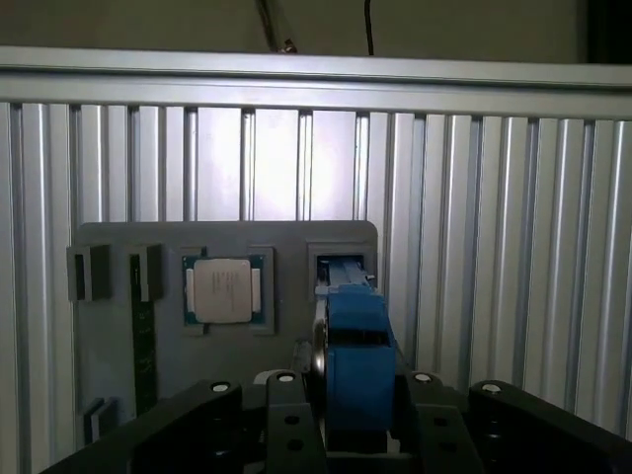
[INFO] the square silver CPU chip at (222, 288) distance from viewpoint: 25.2 cm
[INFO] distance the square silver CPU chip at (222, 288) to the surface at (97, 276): 8.0 cm
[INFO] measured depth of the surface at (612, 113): 26.9 cm
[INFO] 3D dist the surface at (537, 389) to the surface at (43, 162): 38.5 cm
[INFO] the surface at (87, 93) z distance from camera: 26.3 cm
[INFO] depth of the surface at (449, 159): 27.0 cm
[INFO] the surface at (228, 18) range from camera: 102.1 cm
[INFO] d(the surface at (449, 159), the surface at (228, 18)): 97.7 cm
